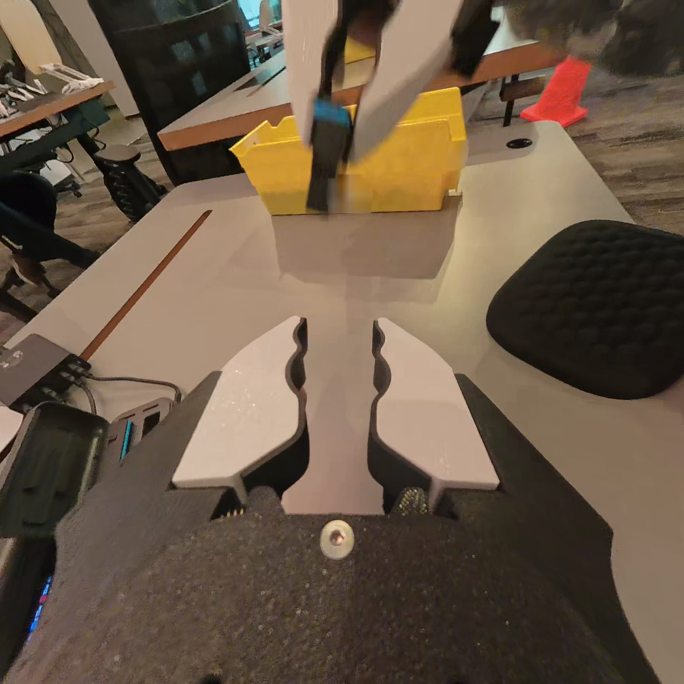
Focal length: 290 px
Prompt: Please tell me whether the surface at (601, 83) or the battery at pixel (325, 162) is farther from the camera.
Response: The surface at (601, 83) is the more distant one.

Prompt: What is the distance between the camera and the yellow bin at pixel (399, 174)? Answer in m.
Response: It's about 0.346 m away.

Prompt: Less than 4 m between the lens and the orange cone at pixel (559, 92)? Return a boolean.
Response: True

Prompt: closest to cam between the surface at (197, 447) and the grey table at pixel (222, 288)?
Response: Going with the surface at (197, 447).

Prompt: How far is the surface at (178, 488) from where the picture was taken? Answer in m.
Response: About 0.060 m from the camera.

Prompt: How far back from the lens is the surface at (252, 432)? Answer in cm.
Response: About 7.2 cm.

